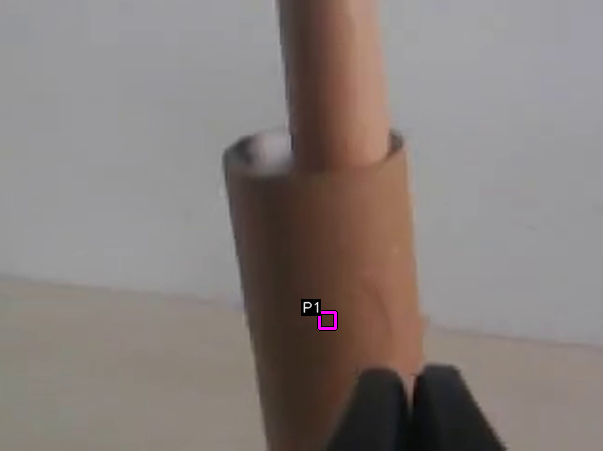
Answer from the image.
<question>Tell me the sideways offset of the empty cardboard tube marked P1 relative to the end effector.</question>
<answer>Roughly 2.1 centimetres to the left for the empty cardboard tube marked P1.</answer>
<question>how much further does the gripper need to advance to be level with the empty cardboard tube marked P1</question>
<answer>About 10.7 centimetres, forward only.</answer>
